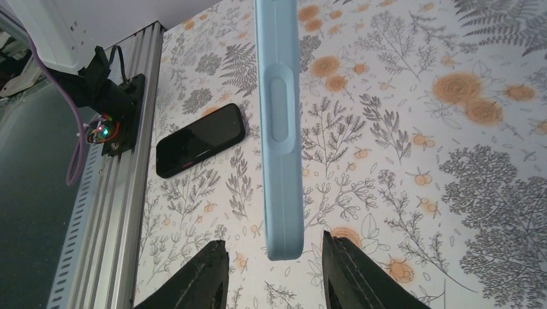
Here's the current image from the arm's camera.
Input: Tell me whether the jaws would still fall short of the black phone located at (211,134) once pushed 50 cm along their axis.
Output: Nope.
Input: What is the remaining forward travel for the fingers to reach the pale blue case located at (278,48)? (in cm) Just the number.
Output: 1.5
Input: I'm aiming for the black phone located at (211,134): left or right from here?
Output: left
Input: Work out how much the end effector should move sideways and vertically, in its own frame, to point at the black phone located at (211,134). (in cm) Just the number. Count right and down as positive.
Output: -10.5, 7.6
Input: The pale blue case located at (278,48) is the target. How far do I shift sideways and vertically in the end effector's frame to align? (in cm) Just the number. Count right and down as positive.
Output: -0.1, -6.6
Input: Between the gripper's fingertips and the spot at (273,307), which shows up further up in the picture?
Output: The gripper's fingertips.
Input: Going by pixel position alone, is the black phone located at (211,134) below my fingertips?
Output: Nope.
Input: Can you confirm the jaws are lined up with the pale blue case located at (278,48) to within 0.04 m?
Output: Nope.
